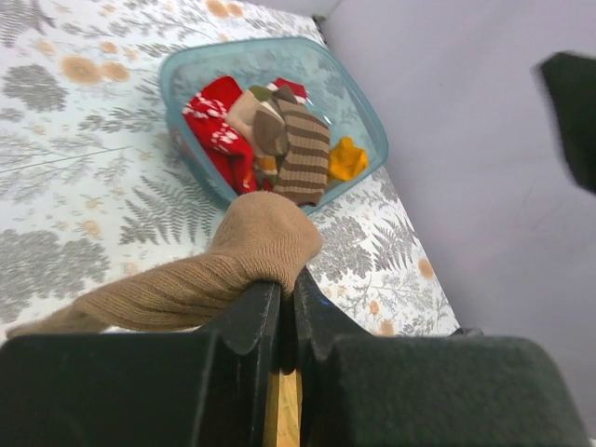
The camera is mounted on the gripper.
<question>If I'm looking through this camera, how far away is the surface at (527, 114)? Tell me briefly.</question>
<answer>From where the picture was taken, the surface at (527, 114) is about 0.569 m away.</answer>
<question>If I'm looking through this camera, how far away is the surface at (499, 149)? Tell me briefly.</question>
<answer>From where the picture was taken, the surface at (499, 149) is about 0.607 m away.</answer>
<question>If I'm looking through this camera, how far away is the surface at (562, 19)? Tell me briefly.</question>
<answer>From where the picture was taken, the surface at (562, 19) is about 0.520 m away.</answer>
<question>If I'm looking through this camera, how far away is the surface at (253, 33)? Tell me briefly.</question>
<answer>From where the picture was taken, the surface at (253, 33) is about 0.651 m away.</answer>
